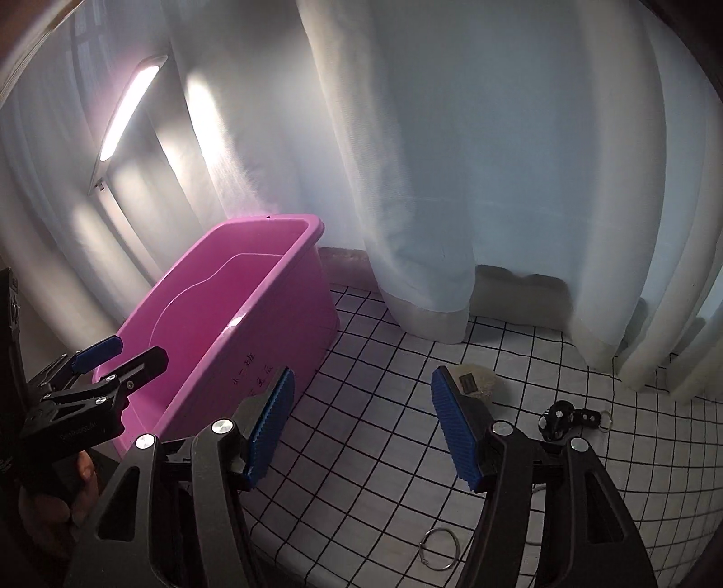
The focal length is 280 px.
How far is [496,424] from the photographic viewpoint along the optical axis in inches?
2.87

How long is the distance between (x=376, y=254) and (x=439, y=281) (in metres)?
0.09

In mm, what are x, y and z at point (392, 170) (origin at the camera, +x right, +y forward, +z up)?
(26, 221, 121)

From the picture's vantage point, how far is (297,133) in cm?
32.3

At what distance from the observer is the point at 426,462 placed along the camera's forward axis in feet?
0.93

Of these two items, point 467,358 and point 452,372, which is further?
point 467,358

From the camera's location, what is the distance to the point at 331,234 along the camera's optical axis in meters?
0.45

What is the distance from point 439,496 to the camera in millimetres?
252

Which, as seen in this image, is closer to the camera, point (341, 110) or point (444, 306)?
point (341, 110)

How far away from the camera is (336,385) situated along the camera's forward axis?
385mm

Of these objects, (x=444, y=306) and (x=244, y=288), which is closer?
(x=444, y=306)

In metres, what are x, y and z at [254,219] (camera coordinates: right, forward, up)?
(-0.170, 0.394, 0.139)

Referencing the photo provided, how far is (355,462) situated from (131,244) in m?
0.56

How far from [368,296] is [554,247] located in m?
0.32

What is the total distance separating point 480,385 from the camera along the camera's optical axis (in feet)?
0.95

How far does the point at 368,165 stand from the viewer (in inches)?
9.04

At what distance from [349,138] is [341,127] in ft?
0.05

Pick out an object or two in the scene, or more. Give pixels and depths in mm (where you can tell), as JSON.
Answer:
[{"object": "black keychain charm", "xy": [562, 419], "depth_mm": 225}, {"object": "beige pompom", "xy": [481, 382], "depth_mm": 291}, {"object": "black grid", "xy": [384, 362], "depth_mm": 391}, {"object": "tub", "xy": [280, 326], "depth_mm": 306}, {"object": "metal ring", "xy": [440, 550]}]
